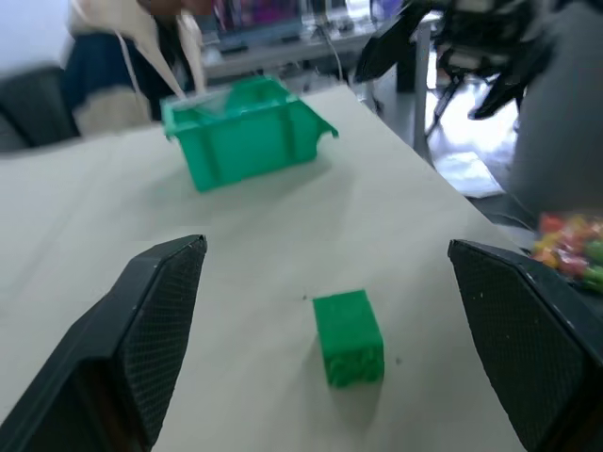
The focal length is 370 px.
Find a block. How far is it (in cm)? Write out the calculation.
Position in the image: (349, 337)
Edges: (343, 293), (358, 383)
Size in the image = √((358 − 343)² + (383 − 293)²) = 91 px
Physical size ≈ 5.1 cm
Distance from the camera = focal length × physical size ÷ size in the image = 370 × 5.1 ÷ 91 = 20.7 cm
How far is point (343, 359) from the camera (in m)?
0.19
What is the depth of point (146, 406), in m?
0.06
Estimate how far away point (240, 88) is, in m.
0.54
